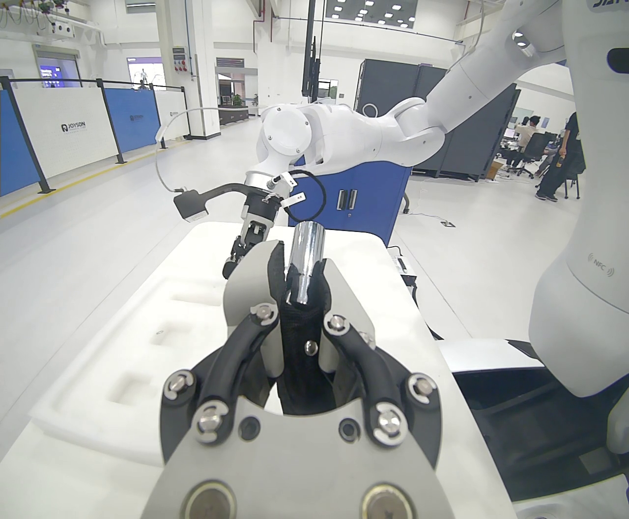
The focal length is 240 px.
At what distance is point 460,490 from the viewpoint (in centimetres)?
24.1

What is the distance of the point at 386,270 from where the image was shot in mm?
610

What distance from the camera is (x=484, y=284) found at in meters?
1.662

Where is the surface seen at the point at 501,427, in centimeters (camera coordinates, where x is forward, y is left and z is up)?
(57.6, -53.3, -43.4)

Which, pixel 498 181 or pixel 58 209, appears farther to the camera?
pixel 498 181

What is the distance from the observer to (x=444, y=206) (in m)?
2.964

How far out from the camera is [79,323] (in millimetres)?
1106

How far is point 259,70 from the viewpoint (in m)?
6.087

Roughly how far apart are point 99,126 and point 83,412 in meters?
4.472

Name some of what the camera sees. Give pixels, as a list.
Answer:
- lock (305, 255)

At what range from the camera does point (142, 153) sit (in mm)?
4271

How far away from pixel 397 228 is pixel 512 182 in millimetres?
3883

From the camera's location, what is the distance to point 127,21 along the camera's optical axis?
4.331 meters

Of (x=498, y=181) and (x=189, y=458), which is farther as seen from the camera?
(x=498, y=181)

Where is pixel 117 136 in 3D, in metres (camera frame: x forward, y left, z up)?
(3.539, 2.899, 2.017)

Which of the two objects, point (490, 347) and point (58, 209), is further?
point (58, 209)

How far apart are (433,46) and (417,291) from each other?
7.016 meters

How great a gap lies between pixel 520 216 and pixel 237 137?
629.8cm
